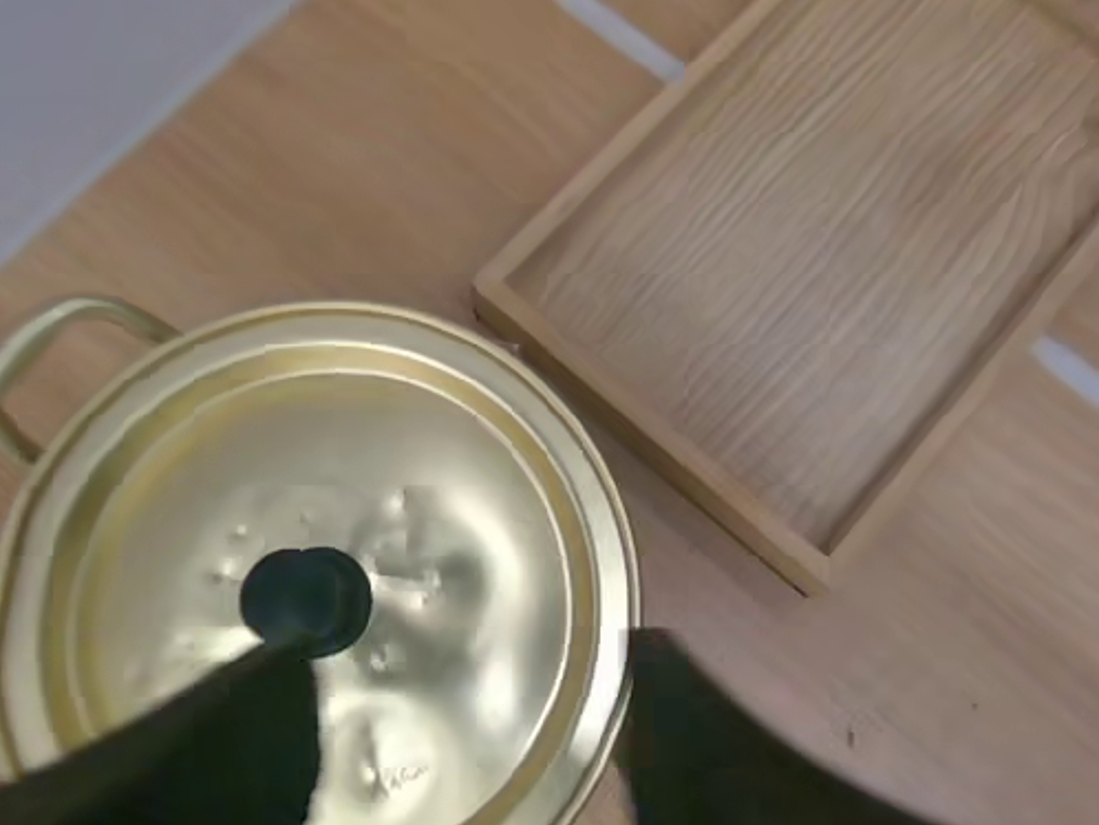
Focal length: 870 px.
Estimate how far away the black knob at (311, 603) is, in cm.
23.1
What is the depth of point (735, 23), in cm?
38.1
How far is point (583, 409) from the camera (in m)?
0.336
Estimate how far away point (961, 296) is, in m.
0.343
